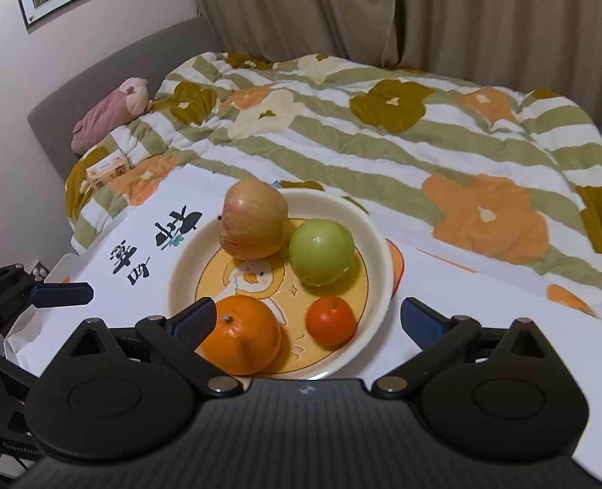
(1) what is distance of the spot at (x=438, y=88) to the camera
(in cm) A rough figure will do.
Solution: Approximately 82 centimeters
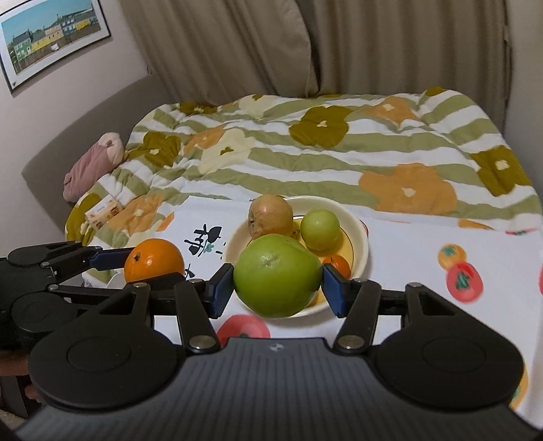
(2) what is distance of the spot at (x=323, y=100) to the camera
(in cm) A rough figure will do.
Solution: Approximately 113 centimeters
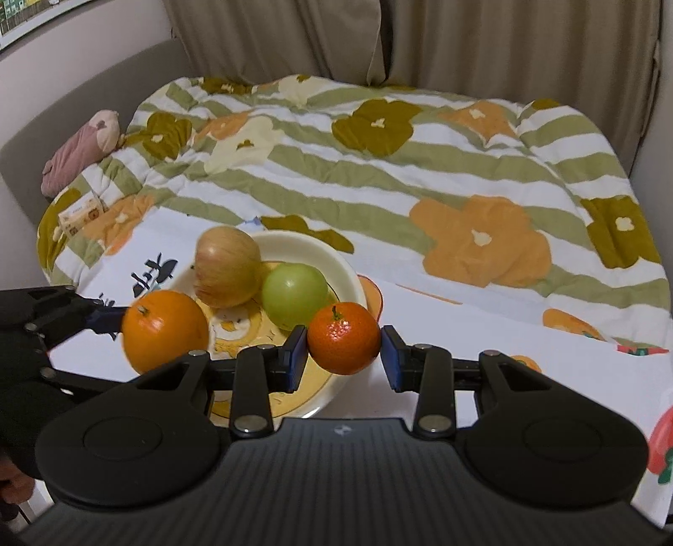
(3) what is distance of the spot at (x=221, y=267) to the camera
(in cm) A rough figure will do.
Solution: Approximately 24 centimeters
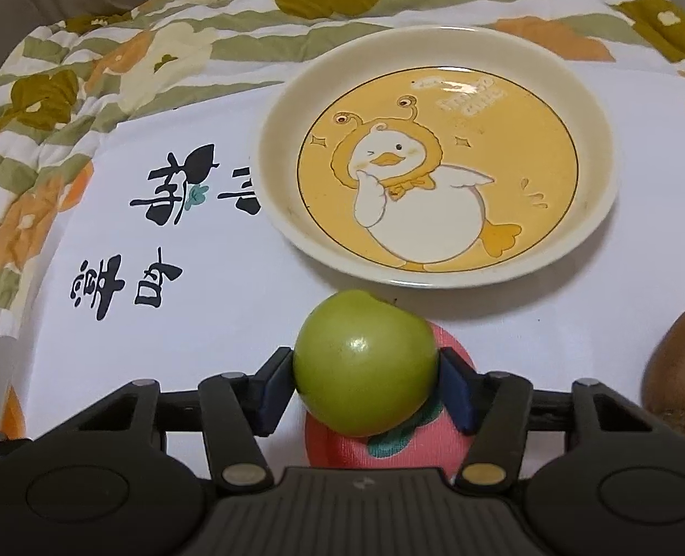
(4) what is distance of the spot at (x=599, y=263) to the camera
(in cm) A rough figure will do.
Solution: Approximately 18 centimeters
